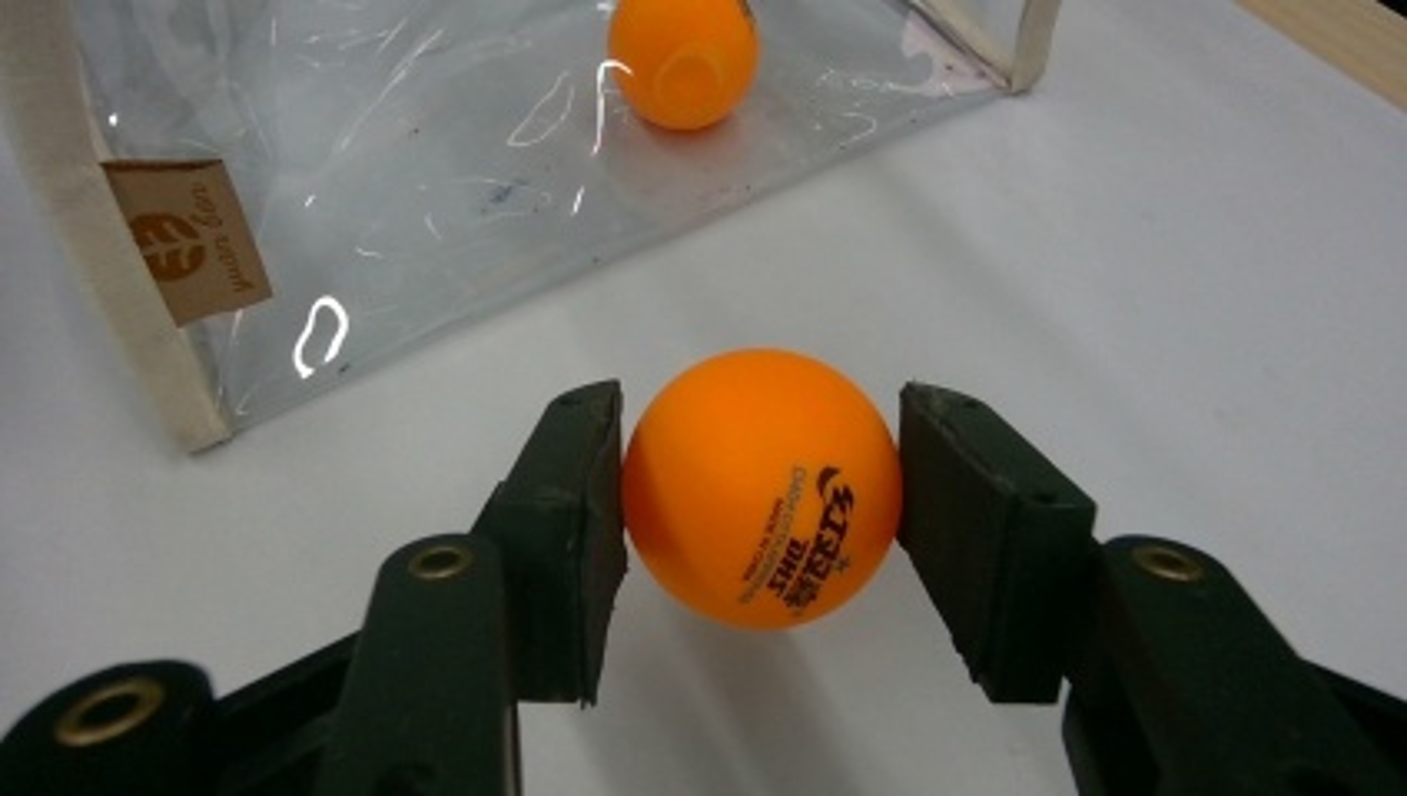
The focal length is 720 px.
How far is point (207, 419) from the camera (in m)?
0.147
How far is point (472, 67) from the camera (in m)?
0.216
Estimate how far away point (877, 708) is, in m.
0.131
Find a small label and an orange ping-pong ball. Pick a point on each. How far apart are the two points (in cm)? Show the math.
Small label: pixel (180, 237), depth ≈ 13.0 cm
Orange ping-pong ball: pixel (764, 485), depth ≈ 7.4 cm
Offset in the image plane ≈ 10.8 cm
Depth offset = 13.0 − 7.4 = 5.6 cm
Total distance = √(offset in the image plane² + depth offset²) = √(10.8² + 5.6²) = 12.2 cm
